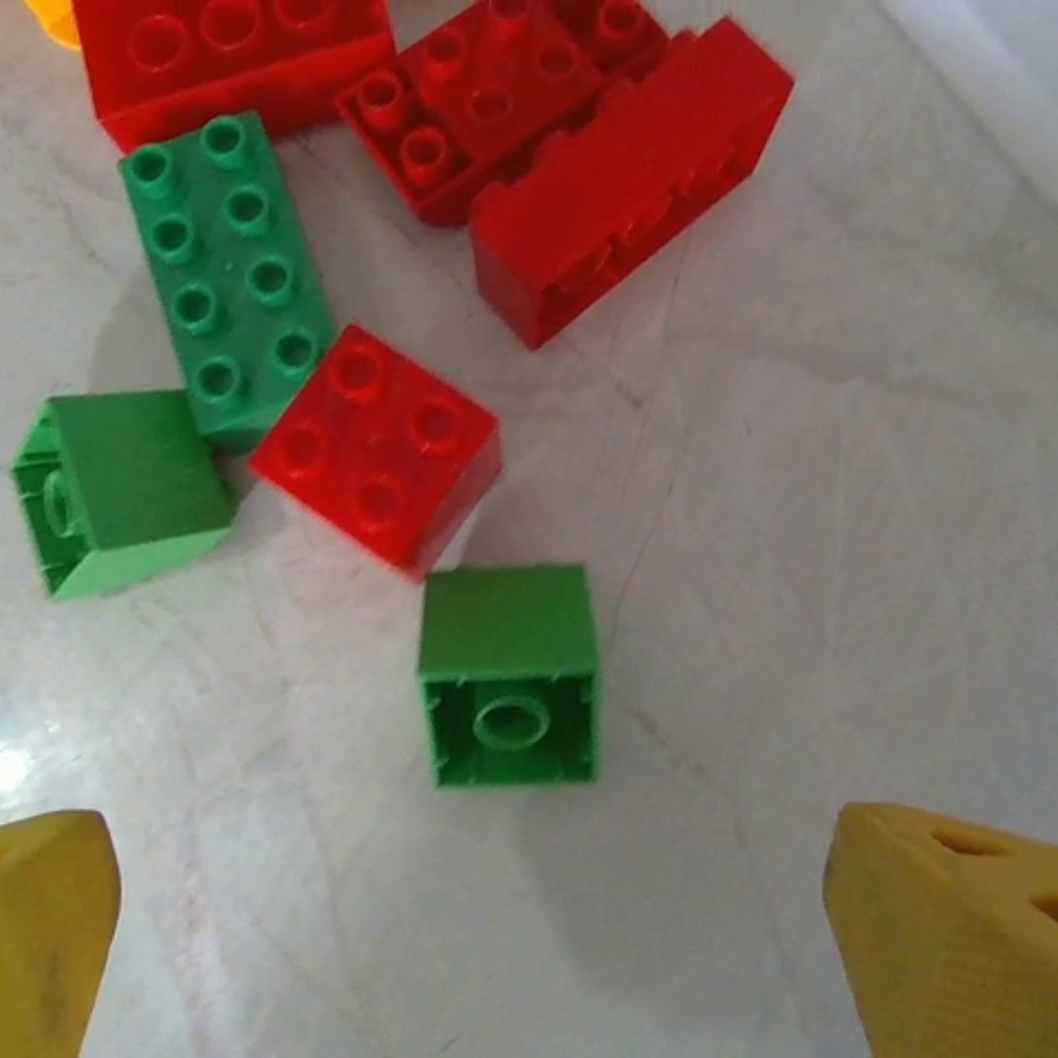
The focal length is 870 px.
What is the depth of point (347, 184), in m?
0.196
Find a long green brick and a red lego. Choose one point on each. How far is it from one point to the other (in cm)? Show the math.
Long green brick: pixel (214, 210), depth ≈ 17.5 cm
Red lego: pixel (607, 192), depth ≈ 15.6 cm
Offset in the image plane ≈ 7.6 cm
Depth offset = 17.5 - 15.6 = 1.9 cm
Distance = √(offset in the image plane² + depth offset²) = √(7.6² + 1.9²) = 7.8 cm
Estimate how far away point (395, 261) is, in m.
0.192
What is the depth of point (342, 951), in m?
0.172
